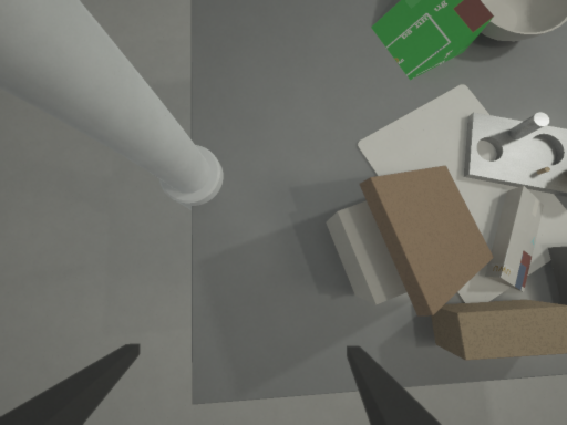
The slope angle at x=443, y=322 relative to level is 90 degrees.
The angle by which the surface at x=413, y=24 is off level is 31 degrees.
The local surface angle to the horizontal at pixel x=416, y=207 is 34 degrees.
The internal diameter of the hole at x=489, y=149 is 4.0 cm.
